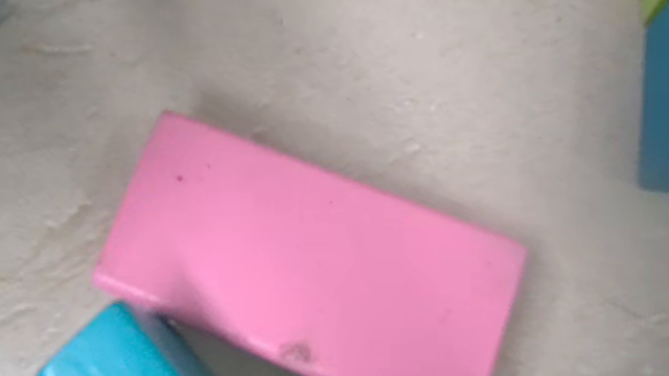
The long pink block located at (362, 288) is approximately 2.7 cm in width.
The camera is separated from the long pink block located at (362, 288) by 10.4 cm.
